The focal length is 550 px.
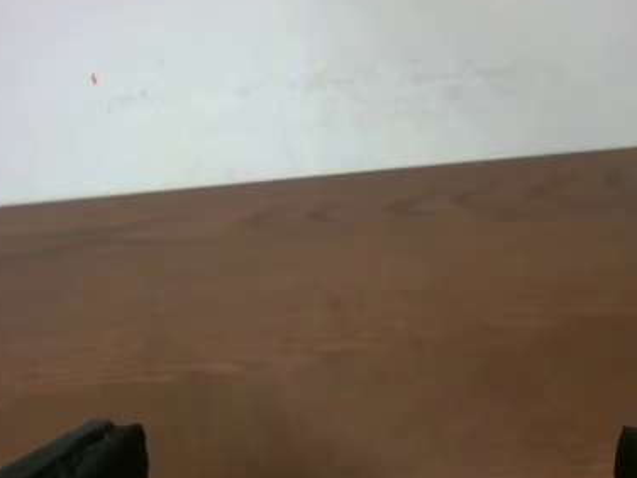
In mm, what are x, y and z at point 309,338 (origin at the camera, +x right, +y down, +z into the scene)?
(-8, 104, 578)

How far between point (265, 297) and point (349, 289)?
0.316ft

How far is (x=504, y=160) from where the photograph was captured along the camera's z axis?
0.848 metres

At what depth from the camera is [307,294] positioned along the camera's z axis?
631 mm

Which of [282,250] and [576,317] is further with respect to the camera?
[282,250]

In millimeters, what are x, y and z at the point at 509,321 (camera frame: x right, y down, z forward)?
(207, 89, 576)

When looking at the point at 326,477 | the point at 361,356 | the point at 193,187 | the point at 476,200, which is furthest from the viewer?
the point at 193,187

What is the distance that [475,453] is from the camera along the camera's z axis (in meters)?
0.456

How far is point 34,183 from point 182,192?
19.3cm

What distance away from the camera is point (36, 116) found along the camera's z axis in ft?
2.464

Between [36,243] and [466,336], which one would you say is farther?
[36,243]

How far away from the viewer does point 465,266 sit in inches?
25.63

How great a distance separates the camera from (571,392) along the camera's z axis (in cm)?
49.6

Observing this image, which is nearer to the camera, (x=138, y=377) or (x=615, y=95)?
(x=138, y=377)

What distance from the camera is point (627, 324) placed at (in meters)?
0.558

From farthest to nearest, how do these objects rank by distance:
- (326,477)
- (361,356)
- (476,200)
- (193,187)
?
1. (193,187)
2. (476,200)
3. (361,356)
4. (326,477)

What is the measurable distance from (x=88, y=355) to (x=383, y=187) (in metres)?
0.441

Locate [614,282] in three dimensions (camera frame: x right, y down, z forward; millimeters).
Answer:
(349, 51, 611)

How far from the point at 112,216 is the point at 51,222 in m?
0.078

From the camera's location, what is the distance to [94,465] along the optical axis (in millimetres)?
92

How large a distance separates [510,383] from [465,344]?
0.063 meters

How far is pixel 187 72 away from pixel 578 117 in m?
0.579

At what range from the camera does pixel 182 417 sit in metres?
0.512
